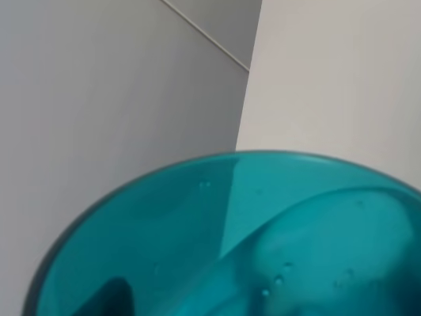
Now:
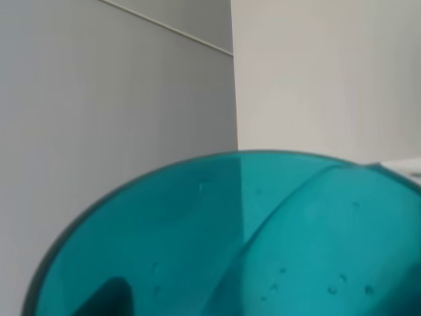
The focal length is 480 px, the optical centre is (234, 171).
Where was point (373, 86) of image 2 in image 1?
[381, 130]
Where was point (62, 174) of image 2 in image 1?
[51, 135]
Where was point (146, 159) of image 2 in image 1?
[136, 143]
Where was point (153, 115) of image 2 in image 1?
[154, 102]
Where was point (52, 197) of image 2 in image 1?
[35, 155]
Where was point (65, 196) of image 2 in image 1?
[48, 157]
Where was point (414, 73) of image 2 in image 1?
out of view
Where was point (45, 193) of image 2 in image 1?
[29, 149]
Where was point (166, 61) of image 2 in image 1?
[179, 54]
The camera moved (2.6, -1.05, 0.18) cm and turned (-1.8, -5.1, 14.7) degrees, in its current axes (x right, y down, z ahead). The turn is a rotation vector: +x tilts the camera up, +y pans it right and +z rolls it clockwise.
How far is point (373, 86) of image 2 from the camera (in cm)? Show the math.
Same point in image 1: (381, 130)
Lens distortion: small
Corrected for the turn = (381, 130) rotated by (1.8, 5.1, -14.7) degrees = (412, 71)
Disparity in x = 412 - 373 = 39 px
Pixels from centre = 412 - 234 = 178 px
Depth = (focal length * move right - pixels from centre * move ahead) / disparity = (480 * 2.6 - 178 * 0.18) / 39 = (1248 - 32.04) / 39 = 1215.96 / 39 = 31.2 cm
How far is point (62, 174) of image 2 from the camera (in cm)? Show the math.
Same point in image 1: (51, 135)
Lens distortion: small
Corrected for the turn = (51, 135) rotated by (1.8, 5.1, -14.7) degrees = (93, 162)
Disparity in x = 93 - 62 = 31 px
Pixels from centre = 93 - 234 = -141 px
Depth = (focal length * move right - pixels from centre * move ahead) / disparity = (480 * 2.6 - (-141) * 0.18) / 31 = (1248 - (-25.38)) / 31 = 1273.38 / 31 = 41.1 cm
